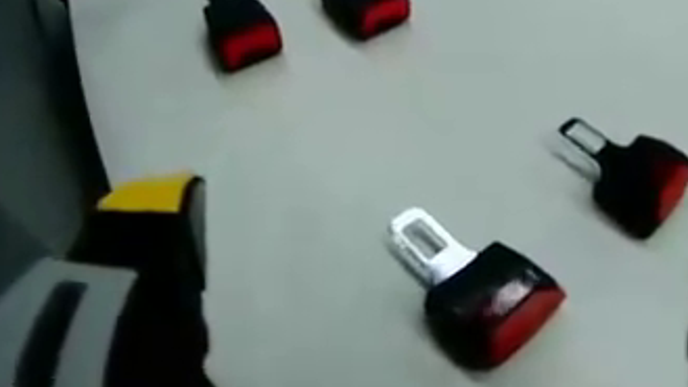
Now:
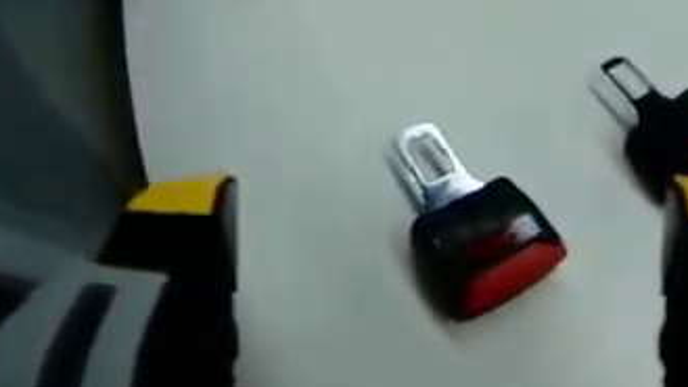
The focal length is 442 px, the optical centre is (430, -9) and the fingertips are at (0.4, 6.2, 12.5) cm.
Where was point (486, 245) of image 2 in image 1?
[495, 302]
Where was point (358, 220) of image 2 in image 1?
[372, 302]
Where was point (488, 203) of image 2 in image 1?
[487, 267]
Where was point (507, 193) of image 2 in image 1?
[502, 255]
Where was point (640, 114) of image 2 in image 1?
[602, 165]
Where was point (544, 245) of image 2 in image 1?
[545, 292]
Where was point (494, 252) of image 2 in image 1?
[503, 306]
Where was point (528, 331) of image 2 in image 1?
[545, 370]
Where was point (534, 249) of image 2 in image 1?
[537, 298]
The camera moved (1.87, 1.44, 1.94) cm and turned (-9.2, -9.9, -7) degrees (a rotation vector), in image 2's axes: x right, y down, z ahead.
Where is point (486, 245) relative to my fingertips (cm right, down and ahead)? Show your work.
Match in image 1: (495, 302)
Lens distortion: significant, but it mostly cancels in the depth
Without the rotation = (495, 302) rotated by (9.2, 9.9, 7) degrees = (533, 223)
Shift in x = 533 − 486 = 47 px
Pixels from centre = 533 − 430 = 103 px
Depth = (focal length × move right − pixels from centre × move ahead) ÷ shift = (442 × 1.87 − 103 × 1.94) ÷ 47 = (826.54 − 199.82) ÷ 47 = 626.72 ÷ 47 = 13.3 cm
Right of the camera ≈ 1.9 cm
Down from the camera ≈ 8.7 cm
From the fingertips = (right, down, depth) − fingertips = (1.9, 8.7, 13.3) − (0.4, 6.2, 12.5) = (1.5, 2.5, 0.8) cm
Between the fingers? no
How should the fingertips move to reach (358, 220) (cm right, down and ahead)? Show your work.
Match in image 1: (372, 302)
Lens distortion: too large to triangulate
Depth ≈ 17.1 cm
Right of the camera ≈ -3.1 cm
Down from the camera ≈ 9.9 cm
From the fingertips = (right, down, depth) − fingertips = (-3.1, 9.9, 17.1) − (0.4, 6.2, 12.5) = (-3.5, 3.7, 4.6) cm
Between the fingers? no
